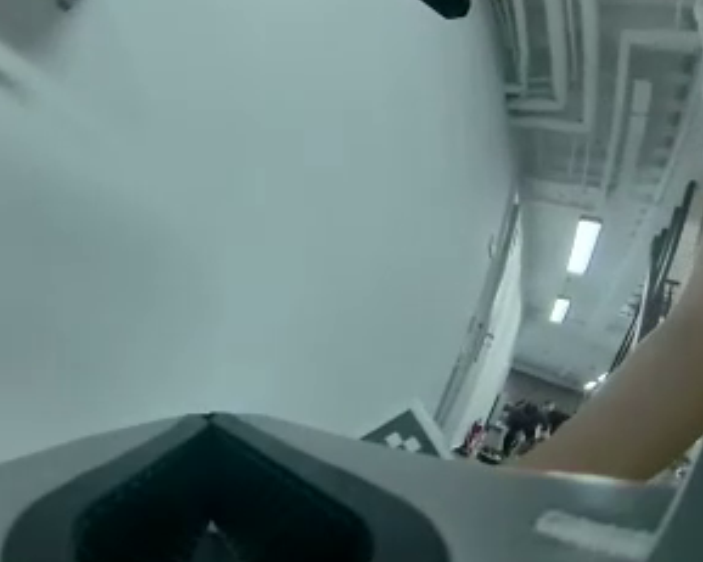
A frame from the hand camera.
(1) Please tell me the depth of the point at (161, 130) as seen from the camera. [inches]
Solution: 16 in
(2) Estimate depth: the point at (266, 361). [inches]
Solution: 30 in
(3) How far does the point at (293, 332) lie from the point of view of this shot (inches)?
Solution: 32 in
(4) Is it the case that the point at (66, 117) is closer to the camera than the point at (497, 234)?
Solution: yes
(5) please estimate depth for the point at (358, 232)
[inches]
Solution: 38 in
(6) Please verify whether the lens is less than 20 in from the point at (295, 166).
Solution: no
